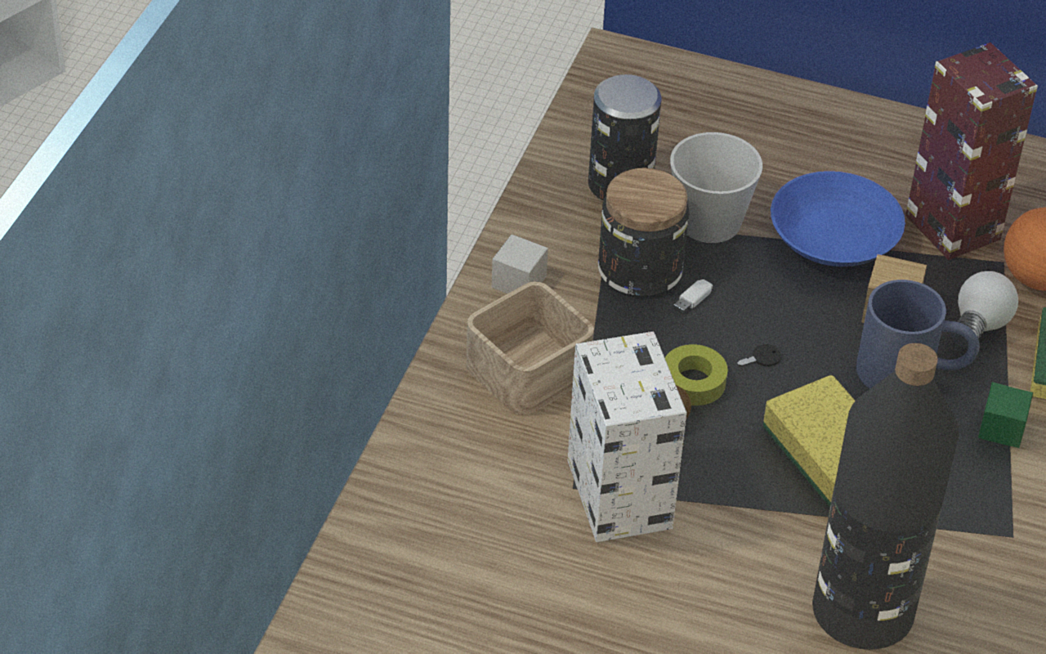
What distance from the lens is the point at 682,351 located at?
7.332 ft

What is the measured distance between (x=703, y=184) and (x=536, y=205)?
168mm

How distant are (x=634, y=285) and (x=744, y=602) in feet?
1.231

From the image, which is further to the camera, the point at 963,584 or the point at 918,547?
the point at 963,584

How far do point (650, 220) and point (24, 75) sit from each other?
167.6 centimetres

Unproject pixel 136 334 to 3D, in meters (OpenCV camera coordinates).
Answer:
(-0.326, 0.007, 2.018)

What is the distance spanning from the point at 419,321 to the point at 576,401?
32.82 inches

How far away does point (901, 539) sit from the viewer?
6.301ft

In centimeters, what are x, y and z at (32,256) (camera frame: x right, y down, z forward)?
(-36.4, -5.2, 177.6)

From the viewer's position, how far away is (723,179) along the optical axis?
7.843 ft

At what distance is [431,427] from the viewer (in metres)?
2.185

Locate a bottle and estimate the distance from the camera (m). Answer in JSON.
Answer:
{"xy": [886, 505], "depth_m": 1.892}

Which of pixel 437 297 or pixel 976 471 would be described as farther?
pixel 437 297

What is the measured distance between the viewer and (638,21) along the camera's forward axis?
2.684 meters

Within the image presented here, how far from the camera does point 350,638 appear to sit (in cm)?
201.4

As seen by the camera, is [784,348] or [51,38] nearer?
[784,348]

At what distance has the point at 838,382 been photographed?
7.203ft

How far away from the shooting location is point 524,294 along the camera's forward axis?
2.235 m

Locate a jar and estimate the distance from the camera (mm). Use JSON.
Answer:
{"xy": [643, 232], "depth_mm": 2251}
